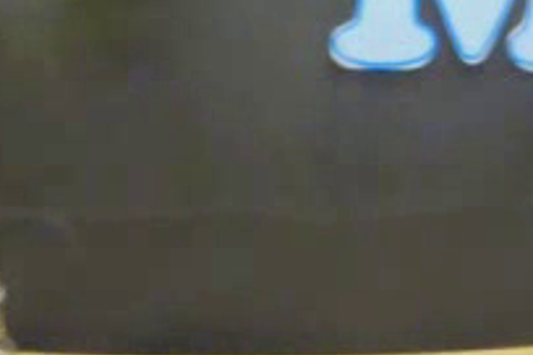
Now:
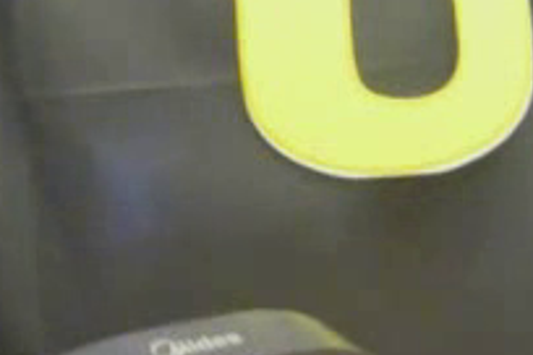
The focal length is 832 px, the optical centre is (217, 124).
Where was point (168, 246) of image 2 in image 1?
out of view
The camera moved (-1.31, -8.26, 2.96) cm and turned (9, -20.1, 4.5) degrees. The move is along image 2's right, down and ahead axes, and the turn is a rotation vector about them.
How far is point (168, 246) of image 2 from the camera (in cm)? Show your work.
Same point in image 1: out of view, so can't triangulate
Estimated depth ≈ 84.7 cm
